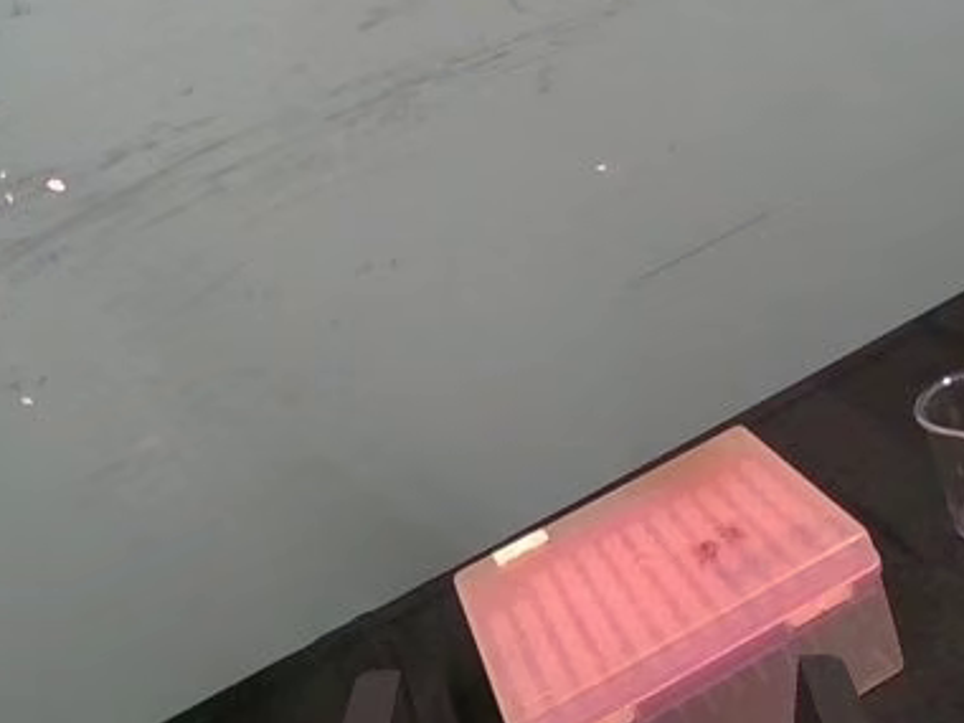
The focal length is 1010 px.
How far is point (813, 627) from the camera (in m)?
0.294
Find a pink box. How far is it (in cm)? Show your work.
Location: (673, 612)
Edges: (504, 722), (865, 530)
Span in pixels = sqrt((865 - 504)^2 + (722 - 530)^2) = 409 px
Physical span: about 12.0 cm
Distance from the camera = focal length * physical span / span in pixels = 1010 * 12.0 / 409 = 29.6 cm
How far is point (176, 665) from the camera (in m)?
0.702
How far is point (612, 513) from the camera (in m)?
0.366
